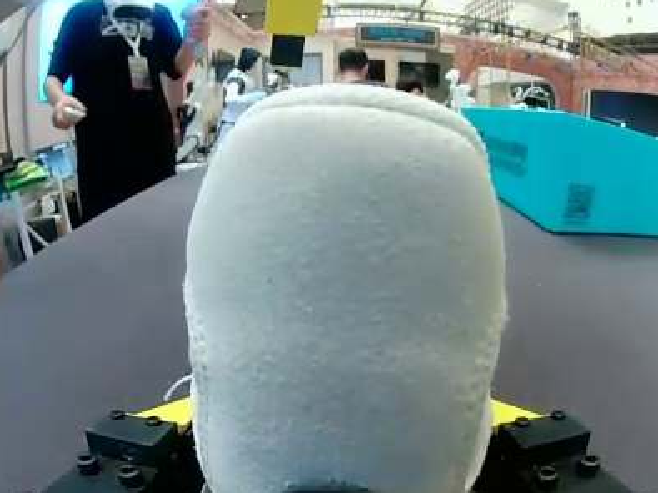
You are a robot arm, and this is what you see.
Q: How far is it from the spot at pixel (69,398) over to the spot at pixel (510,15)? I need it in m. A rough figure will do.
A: 8.1
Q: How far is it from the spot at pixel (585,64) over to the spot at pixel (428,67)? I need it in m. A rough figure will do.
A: 3.3
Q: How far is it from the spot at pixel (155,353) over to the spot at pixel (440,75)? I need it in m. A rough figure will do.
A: 7.2
